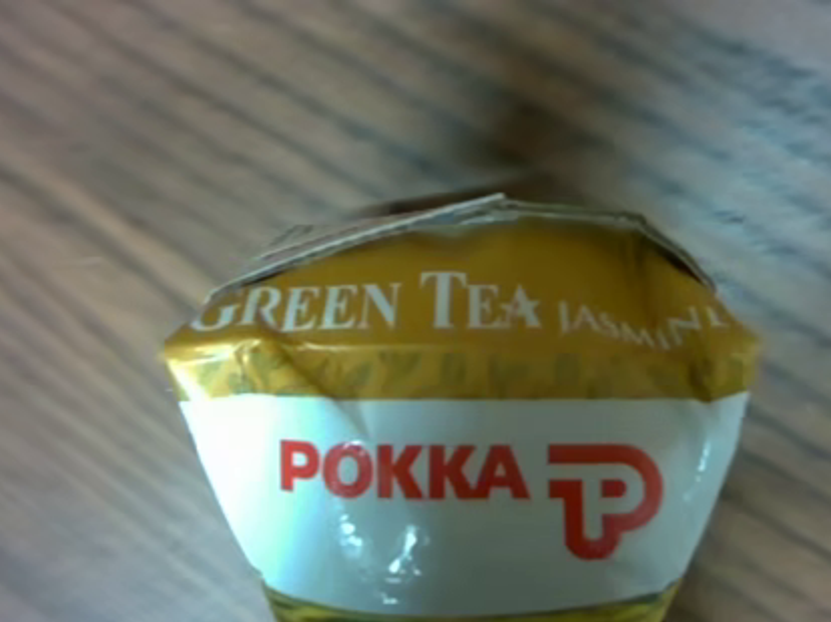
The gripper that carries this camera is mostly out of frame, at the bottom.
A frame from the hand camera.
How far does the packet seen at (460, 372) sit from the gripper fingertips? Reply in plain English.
From the end effector fingertips to the packet seen at (460, 372) it is 0.050 m.
